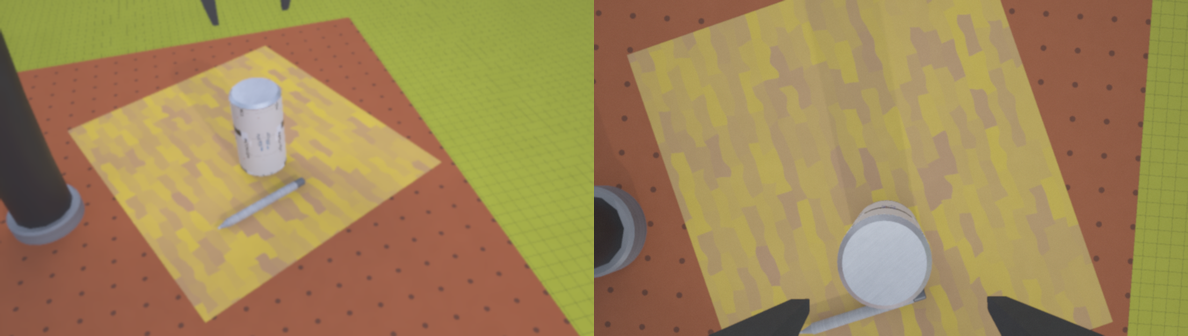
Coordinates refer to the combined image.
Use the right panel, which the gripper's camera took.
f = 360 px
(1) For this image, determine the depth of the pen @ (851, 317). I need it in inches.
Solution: 14.0 inches.
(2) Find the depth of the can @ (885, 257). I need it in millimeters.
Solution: 245 millimeters.
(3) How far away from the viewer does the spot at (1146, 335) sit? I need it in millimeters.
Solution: 1078 millimeters.
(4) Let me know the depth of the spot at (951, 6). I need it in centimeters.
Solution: 36.8 centimeters.
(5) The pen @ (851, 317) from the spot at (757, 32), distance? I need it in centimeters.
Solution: 30.4 centimeters.
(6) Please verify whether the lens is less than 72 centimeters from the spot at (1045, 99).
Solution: Yes.
